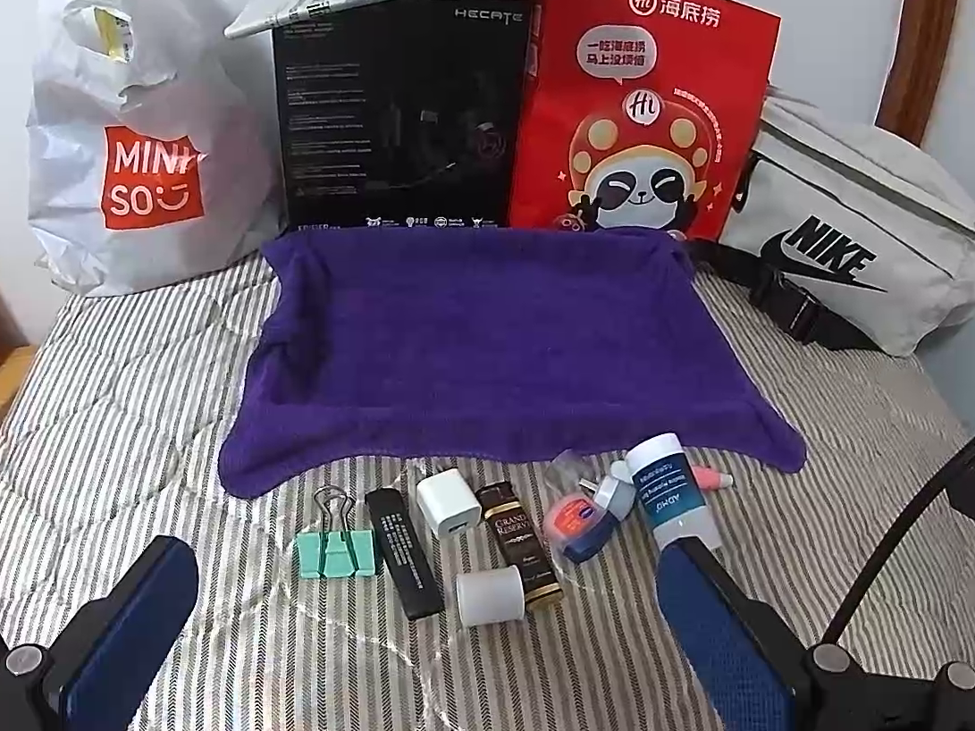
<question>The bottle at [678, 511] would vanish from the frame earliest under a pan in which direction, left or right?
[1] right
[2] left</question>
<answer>[2] left</answer>
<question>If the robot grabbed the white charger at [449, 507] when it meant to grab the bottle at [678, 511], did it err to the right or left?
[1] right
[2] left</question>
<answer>[2] left</answer>
